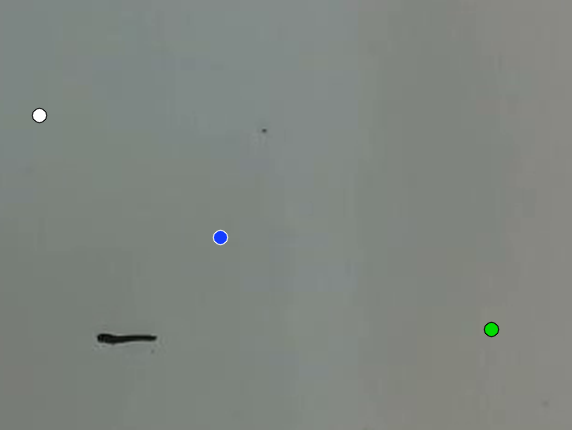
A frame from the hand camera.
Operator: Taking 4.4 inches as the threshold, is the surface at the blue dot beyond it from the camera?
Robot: Yes.
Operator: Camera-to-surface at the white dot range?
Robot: Roughly 10.6 inches.
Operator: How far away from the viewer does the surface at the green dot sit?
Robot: Roughly 9.4 inches from the viewpoint.
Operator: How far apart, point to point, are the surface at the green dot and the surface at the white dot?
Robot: Best guess: 4.5 inches.
